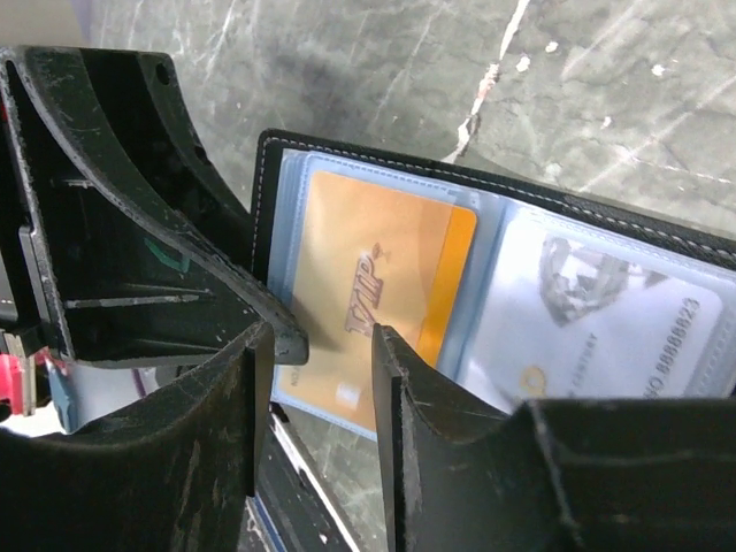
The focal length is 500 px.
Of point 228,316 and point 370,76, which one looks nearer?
point 228,316

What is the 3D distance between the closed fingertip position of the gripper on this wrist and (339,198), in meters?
0.044

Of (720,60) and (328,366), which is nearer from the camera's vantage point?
(720,60)

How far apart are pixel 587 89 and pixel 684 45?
2.2 centimetres

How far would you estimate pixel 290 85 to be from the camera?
231 millimetres

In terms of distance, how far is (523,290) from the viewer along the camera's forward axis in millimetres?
143

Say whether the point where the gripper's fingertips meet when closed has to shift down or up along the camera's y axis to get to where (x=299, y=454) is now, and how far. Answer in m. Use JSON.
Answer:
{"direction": "down", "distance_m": 0.073}

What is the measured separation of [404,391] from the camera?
9.1cm

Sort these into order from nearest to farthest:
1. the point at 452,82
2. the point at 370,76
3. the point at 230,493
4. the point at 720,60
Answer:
the point at 230,493 < the point at 720,60 < the point at 452,82 < the point at 370,76

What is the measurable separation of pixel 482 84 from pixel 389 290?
6.9 cm

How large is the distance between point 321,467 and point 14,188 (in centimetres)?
17.4

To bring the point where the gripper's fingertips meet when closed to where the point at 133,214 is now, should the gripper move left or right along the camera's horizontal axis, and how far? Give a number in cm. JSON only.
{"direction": "left", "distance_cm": 5.7}

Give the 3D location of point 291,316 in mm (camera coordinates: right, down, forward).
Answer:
(-26, 14, 165)

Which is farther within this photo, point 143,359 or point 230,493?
point 143,359

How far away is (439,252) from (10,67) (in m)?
0.132

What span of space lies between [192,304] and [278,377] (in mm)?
42

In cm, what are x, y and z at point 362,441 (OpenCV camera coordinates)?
(-0.2, 7.0, 21.3)

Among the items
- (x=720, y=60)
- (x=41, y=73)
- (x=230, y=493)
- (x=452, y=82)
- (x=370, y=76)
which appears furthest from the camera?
(x=370, y=76)

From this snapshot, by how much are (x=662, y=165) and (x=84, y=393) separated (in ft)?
2.433

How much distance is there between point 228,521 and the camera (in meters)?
0.087

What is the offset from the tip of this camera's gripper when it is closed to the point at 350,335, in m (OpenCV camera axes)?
(0.008, 0.002, 0.021)

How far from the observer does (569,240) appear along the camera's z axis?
0.132 m

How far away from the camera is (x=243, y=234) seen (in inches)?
7.06

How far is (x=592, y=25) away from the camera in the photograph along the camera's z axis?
0.419 ft

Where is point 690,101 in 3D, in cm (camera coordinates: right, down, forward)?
(7.1, -3.9, 11.3)

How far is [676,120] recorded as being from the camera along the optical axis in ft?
0.380

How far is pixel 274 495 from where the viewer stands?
27.5cm
